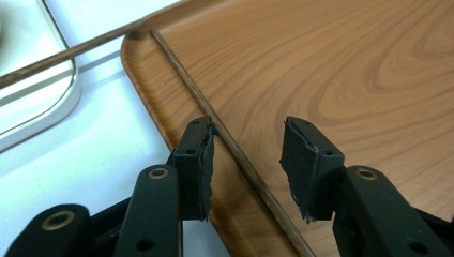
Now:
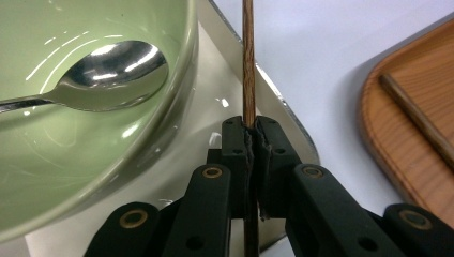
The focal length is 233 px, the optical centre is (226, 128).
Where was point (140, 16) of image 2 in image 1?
out of view
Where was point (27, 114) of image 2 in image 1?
out of view
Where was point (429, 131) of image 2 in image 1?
[176, 63]
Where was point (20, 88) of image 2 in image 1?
out of view
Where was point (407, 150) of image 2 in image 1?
[161, 76]
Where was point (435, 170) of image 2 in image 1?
[176, 88]
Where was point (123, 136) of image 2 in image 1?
out of view
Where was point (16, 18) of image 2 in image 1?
out of view
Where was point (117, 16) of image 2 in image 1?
out of view
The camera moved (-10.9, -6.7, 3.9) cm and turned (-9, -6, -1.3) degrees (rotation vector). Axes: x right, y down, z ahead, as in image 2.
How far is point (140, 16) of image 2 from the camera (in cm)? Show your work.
Same point in image 1: out of view, so can't triangulate
Depth ≈ 11.5 cm
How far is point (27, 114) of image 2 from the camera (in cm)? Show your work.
Same point in image 1: out of view, so can't triangulate
Depth ≈ 11.6 cm
